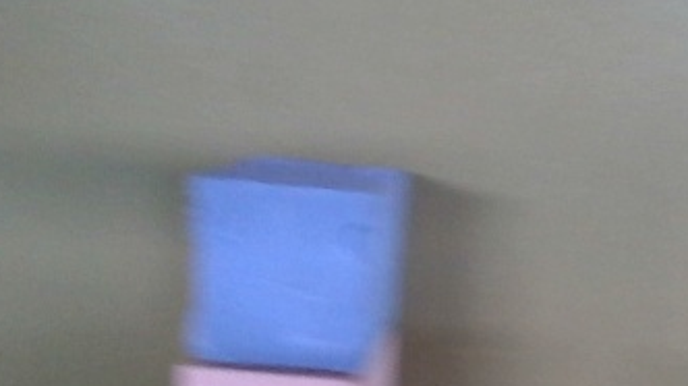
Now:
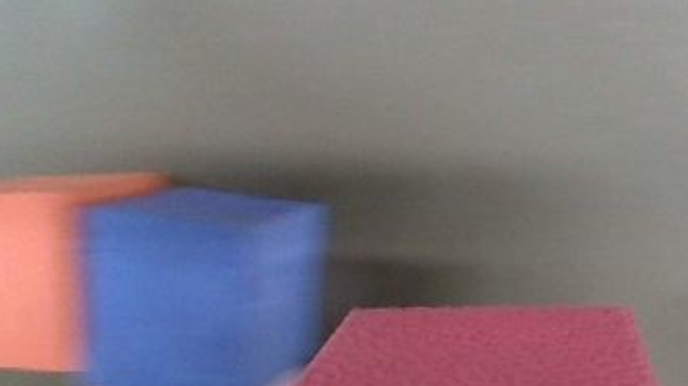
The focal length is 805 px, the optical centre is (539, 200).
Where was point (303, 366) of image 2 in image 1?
[387, 330]
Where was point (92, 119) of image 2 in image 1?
[151, 90]
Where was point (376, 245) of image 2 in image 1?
[455, 208]
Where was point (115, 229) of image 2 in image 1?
[224, 198]
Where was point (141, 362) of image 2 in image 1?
[254, 330]
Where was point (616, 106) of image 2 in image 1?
out of view
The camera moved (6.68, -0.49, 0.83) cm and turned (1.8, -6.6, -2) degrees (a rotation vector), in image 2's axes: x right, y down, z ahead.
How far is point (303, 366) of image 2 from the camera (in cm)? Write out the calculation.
Same point in image 1: (387, 330)
Lens distortion: small
With the camera's turn undone = (387, 330) rotated by (-1.8, 6.6, 2) degrees = (476, 350)
Parallax in x = 476 − 303 = 173 px
Pixels from centre = 476 − 539 = -63 px
Depth = (focal length × move right − pixels from centre × move ahead) ÷ parallax = (805 × 6.68 − (-63) × 0.83) ÷ 173 = (5377.4 − (-52.29)) ÷ 173 = 5429.69 ÷ 173 = 31.4 cm
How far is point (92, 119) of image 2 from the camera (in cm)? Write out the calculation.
Same point in image 1: (151, 90)
Lens distortion: small
With the camera's turn undone = (151, 90) rotated by (-1.8, 6.6, 2) degrees = (264, 109)
Parallax in x = 264 − 92 = 172 px
Pixels from centre = 264 − 539 = -275 px
Depth = (focal length × move right − pixels from centre × move ahead) ÷ parallax = (805 × 6.68 − (-275) × 0.83) ÷ 172 = (5377.4 − (-228.25)) ÷ 172 = 5605.65 ÷ 172 = 32.6 cm
